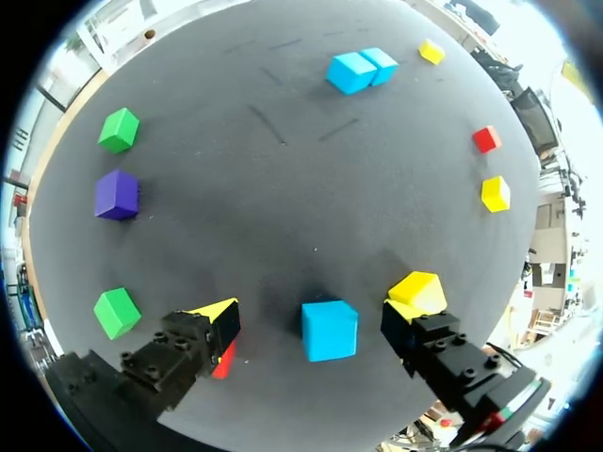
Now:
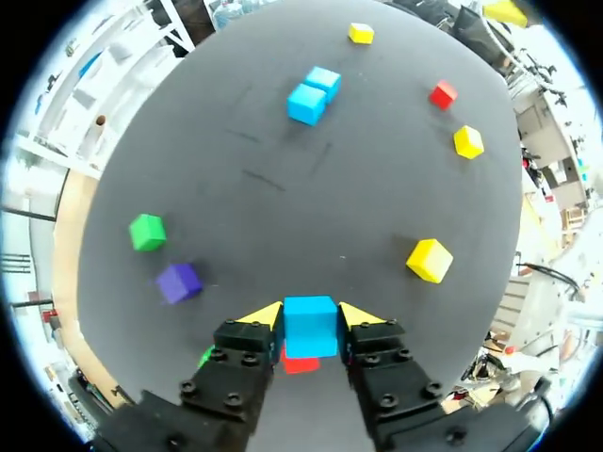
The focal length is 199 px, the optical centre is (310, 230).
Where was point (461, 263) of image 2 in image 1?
hidden
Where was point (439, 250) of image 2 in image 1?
[436, 289]
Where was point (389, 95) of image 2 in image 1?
[436, 111]
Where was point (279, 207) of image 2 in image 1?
[267, 157]
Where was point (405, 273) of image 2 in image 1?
[381, 301]
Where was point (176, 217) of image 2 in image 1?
[154, 128]
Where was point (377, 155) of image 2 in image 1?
[403, 156]
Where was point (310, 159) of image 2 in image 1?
[328, 124]
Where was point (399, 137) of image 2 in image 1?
[432, 152]
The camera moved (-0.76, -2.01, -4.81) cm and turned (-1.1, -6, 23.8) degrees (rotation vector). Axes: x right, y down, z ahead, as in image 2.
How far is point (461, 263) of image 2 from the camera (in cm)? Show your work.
In image 1: hidden, so can't triangulate
Depth ≈ 18.5 cm
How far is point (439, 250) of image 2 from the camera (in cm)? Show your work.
In image 1: (436, 289)
Lens distortion: too large to triangulate
Depth ≈ 15.5 cm
